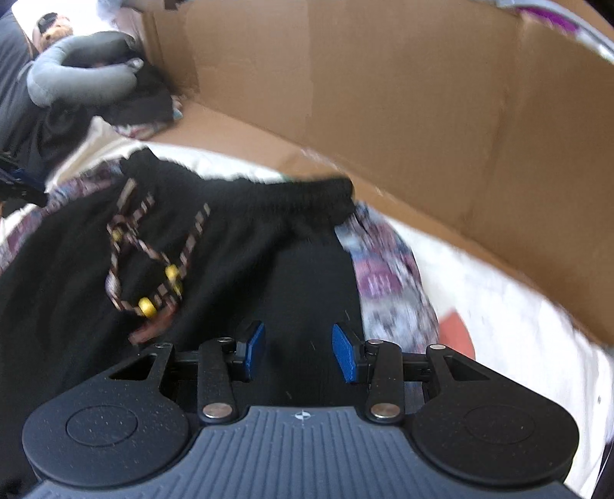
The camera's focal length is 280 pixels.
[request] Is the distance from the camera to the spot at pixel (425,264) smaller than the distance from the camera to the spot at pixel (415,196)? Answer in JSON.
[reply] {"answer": true}
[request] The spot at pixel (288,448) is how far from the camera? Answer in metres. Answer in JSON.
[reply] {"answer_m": 0.046}
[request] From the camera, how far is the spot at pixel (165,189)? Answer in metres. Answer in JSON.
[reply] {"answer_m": 0.258}
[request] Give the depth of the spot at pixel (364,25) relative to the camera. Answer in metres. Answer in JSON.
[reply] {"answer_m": 0.186}
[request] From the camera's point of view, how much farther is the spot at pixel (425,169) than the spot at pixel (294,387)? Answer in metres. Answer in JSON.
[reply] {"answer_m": 0.079}
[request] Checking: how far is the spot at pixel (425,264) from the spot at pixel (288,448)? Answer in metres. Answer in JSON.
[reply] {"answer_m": 0.216}
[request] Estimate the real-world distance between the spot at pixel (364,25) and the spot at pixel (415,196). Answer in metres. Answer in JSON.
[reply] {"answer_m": 0.181}
